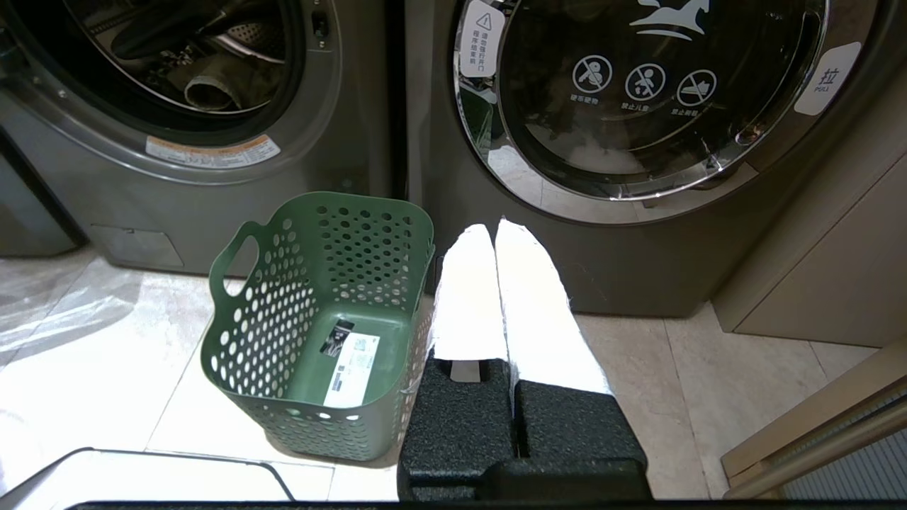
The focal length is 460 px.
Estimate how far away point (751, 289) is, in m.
0.954
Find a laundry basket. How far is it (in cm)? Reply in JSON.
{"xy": [310, 362], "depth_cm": 90.8}
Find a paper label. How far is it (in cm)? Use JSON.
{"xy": [259, 149], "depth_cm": 79.7}
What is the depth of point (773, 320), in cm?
98.8
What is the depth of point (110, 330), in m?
0.931
